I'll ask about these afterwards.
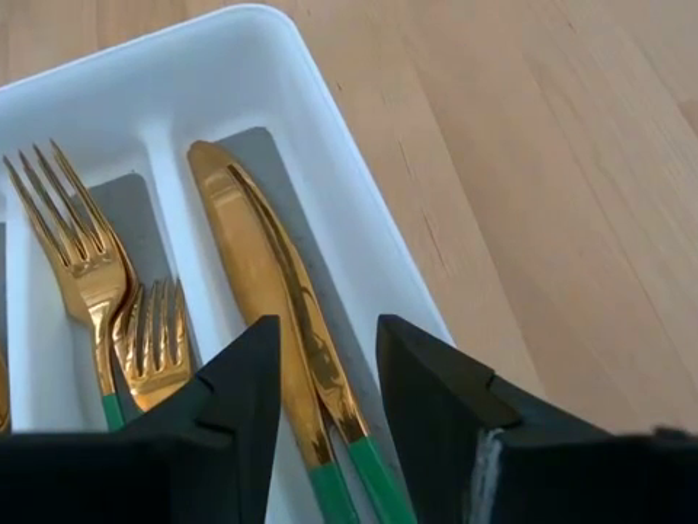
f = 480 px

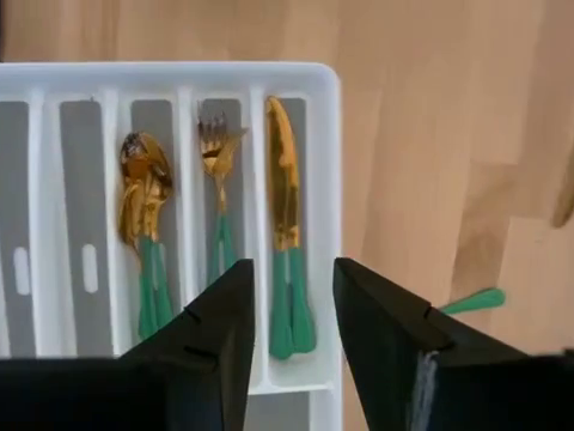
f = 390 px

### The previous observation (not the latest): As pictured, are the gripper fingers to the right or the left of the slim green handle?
right

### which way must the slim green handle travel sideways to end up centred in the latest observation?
left

